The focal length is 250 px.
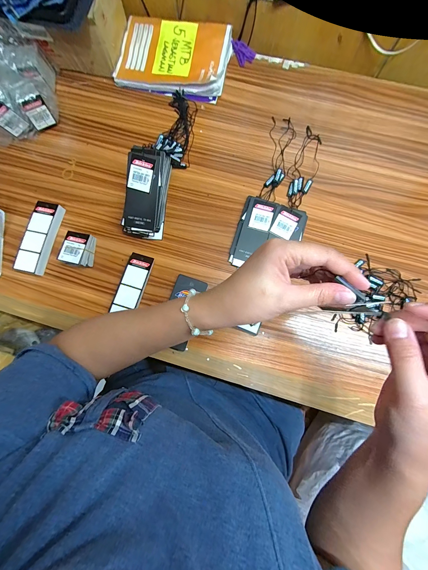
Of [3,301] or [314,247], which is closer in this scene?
[314,247]

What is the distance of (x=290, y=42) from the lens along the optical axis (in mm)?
472

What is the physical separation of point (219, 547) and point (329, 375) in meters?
0.27

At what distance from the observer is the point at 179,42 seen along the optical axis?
18.66 inches

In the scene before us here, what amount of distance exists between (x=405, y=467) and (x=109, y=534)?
0.21m

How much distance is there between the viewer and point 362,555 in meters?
0.23

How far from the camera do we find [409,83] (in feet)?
1.58

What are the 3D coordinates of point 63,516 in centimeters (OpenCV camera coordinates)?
(-9.1, 14.0, 14.9)

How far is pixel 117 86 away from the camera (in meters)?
0.48

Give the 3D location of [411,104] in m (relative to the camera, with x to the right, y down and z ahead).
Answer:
(0.372, -0.339, 0.463)

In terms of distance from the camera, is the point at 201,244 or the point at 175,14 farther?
the point at 175,14

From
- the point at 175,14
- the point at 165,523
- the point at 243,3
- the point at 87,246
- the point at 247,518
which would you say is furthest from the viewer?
the point at 175,14

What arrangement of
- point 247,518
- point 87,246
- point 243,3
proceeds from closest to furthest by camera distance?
point 247,518 < point 87,246 < point 243,3

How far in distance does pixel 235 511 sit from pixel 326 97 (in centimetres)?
63.6

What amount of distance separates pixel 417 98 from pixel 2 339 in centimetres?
87.2

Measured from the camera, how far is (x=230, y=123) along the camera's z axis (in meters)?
0.46

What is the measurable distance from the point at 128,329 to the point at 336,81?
1.924ft

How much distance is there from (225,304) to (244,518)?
16.8 centimetres

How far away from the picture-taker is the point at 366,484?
0.733 ft

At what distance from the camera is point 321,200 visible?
0.42m

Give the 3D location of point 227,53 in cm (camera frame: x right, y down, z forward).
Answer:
(2.7, -45.0, 47.9)

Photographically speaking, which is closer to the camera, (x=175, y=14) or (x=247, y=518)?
(x=247, y=518)

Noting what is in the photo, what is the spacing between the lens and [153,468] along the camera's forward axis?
0.20 meters
